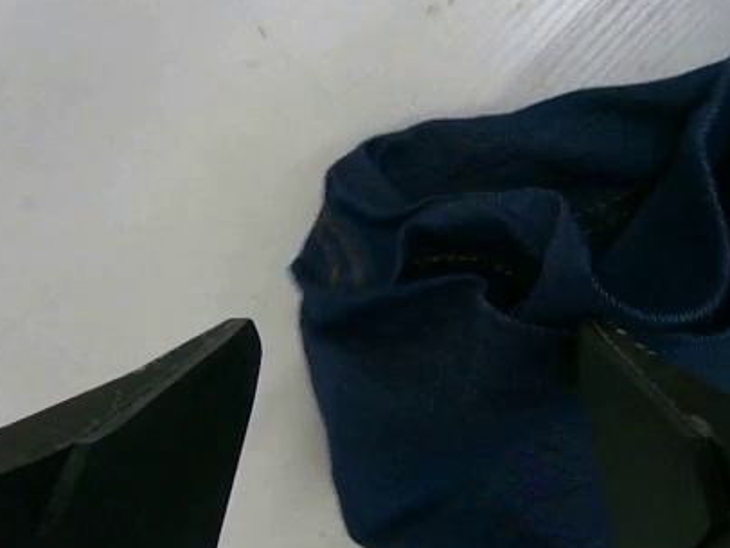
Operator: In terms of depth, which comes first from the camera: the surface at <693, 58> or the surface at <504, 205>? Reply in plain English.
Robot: Of the two, the surface at <693, 58> and the surface at <504, 205>, the one nearest the camera is the surface at <504, 205>.
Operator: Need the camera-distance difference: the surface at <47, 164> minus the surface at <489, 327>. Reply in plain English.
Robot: From the camera, the surface at <47, 164> is more distant than the surface at <489, 327> by 9.5 centimetres.
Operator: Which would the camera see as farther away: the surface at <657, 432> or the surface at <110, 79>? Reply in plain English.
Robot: Comparing the surface at <110, 79> and the surface at <657, 432>, the more distant object is the surface at <110, 79>.
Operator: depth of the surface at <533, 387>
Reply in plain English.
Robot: The scene depth at the surface at <533, 387> is 18.3 centimetres.
